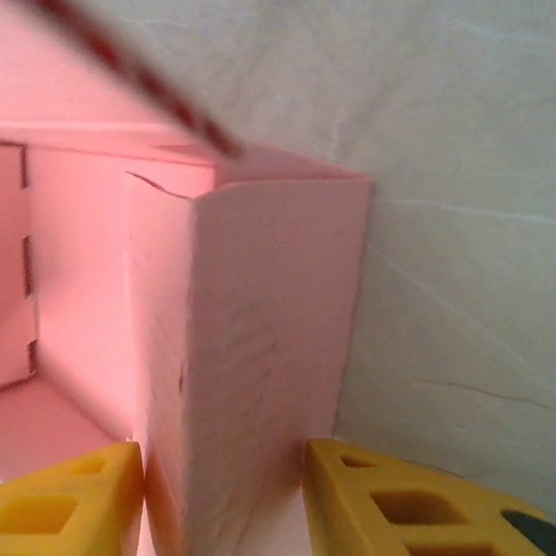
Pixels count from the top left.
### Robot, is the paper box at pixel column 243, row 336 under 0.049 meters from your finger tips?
yes

